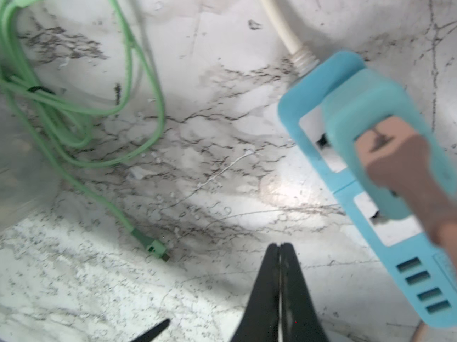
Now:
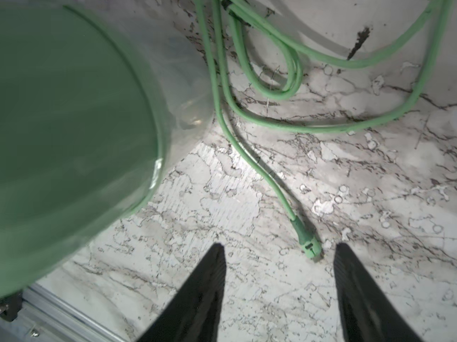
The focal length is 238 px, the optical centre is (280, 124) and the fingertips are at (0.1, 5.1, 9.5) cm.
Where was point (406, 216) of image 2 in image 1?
[204, 206]
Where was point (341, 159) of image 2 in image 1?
[147, 176]
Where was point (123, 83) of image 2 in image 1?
out of view
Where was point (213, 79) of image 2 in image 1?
[43, 147]
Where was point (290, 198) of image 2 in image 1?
[128, 216]
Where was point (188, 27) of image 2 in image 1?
[25, 113]
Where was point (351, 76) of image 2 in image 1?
[124, 117]
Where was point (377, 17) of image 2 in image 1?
[119, 75]
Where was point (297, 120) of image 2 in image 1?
[109, 156]
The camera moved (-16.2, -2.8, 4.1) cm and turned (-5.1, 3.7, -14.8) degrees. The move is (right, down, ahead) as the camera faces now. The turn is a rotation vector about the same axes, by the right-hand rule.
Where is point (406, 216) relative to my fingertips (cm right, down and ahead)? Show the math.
In image 1: (204, 206)
Lens distortion: small
Without the rotation = (204, 206) rotated by (5.1, -3.7, 14.8) degrees = (173, 161)
Shift in x = 173 - 406 = -233 px
Pixels from centre = 173 - 280 = -107 px
Depth = (focal length * move right - pixels from centre * move ahead) / shift = (238 * (-16.2) - (-107) * 4.1) / (-233) = (-3855.6 - (-438.7)) / (-233) = -3416.9 / (-233) = 14.7 cm
Right of the camera: about 7.8 cm
Down from the camera: about 5.3 cm
From the fingertips = (right, down, depth) - fingertips = (7.8, 5.3, 14.7) - (0.1, 5.1, 9.5) = (7.7, 0.2, 5.2) cm
Would the fingertips close on that exact spot? no
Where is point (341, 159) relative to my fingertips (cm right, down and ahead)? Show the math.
In image 1: (147, 176)
Lens distortion: small
Without the rotation = (147, 176) rotated by (5.1, -3.7, 14.8) degrees = (121, 117)
Shift in x = 121 - 341 = -220 px
Pixels from centre = 121 - 280 = -159 px
Depth = (focal length * move right - pixels from centre * move ahead) / shift = (238 * (-16.2) - (-159) * 4.1) / (-220) = (-3855.6 - (-651.9)) / (-220) = -3203.7 / (-220) = 14.6 cm
Right of the camera: about 3.8 cm
Down from the camera: about 2.0 cm
From the fingertips = (right, down, depth) - fingertips = (3.8, 2.0, 14.6) - (0.1, 5.1, 9.5) = (3.7, -3.1, 5.1) cm
Would the fingertips close on that exact spot? no
